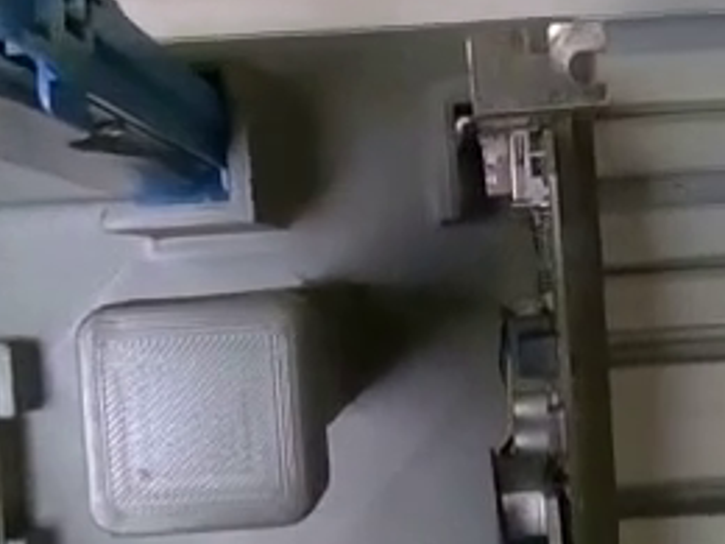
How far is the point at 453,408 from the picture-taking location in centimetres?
27.4

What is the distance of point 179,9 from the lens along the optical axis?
286mm

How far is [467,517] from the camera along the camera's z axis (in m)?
0.273

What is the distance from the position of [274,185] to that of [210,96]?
0.112ft

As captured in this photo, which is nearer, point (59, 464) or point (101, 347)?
point (101, 347)

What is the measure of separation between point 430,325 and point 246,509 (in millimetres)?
143

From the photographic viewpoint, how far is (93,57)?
159mm

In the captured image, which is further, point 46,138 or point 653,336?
point 653,336

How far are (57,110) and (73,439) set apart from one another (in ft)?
0.477

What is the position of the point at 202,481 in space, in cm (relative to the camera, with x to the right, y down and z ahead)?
(-1.9, 2.5, 13.6)

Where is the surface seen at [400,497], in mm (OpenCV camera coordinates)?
(10, 57, 274)

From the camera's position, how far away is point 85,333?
13.8cm

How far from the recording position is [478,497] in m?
0.273

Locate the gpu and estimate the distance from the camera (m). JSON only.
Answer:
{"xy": [559, 514], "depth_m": 0.196}

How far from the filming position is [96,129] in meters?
0.187

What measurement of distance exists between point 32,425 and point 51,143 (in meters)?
0.113

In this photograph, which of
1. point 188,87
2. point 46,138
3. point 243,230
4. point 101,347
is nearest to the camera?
point 101,347

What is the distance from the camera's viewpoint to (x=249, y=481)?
0.135 metres
